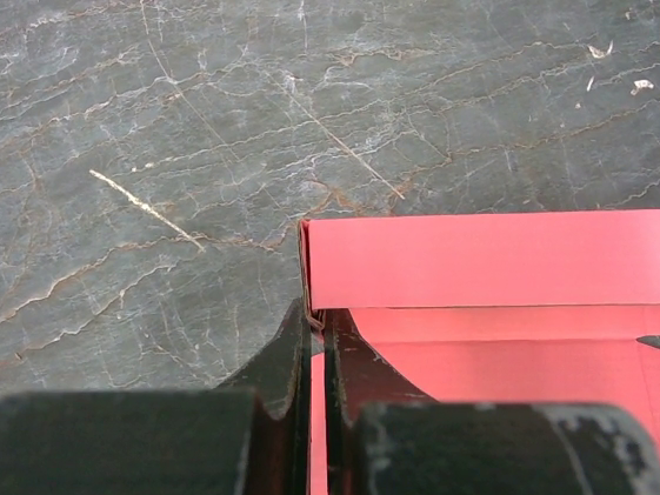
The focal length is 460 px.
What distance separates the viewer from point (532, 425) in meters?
0.032

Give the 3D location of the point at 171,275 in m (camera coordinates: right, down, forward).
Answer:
(-0.068, 0.012, 0.196)

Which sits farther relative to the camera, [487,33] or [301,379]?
[487,33]

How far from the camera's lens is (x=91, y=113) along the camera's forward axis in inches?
8.72

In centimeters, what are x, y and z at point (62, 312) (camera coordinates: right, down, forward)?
(-11.4, 2.8, 19.5)

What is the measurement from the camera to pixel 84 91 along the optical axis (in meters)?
0.225

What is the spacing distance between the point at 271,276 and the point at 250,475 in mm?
160

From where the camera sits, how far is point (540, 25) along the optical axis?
0.220m

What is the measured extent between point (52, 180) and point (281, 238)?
11.3cm

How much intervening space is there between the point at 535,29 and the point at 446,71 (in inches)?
1.92

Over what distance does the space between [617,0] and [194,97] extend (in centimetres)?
20.8

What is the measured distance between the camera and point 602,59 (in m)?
0.213

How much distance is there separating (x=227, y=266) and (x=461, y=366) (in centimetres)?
10.4

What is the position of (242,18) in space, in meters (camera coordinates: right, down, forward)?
(-0.044, -0.115, 0.231)

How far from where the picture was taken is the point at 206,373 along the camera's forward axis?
0.184 metres

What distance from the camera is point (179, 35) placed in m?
0.231

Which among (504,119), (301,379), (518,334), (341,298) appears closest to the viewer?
(301,379)

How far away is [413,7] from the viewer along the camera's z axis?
22.7cm

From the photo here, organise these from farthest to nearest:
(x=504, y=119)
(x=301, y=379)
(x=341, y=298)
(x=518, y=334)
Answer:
1. (x=504, y=119)
2. (x=518, y=334)
3. (x=341, y=298)
4. (x=301, y=379)

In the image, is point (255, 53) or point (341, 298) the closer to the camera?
point (341, 298)

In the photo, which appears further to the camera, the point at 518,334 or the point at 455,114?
the point at 455,114

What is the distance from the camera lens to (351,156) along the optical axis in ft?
0.679
